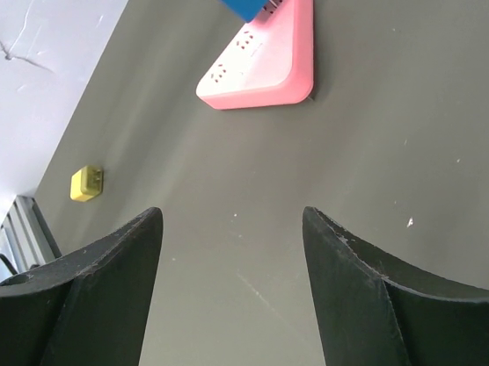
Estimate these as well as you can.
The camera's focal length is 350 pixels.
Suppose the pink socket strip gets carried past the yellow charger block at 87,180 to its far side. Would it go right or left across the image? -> left
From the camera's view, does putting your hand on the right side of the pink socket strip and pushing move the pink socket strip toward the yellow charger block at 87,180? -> yes
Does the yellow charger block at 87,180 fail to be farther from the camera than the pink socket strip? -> no
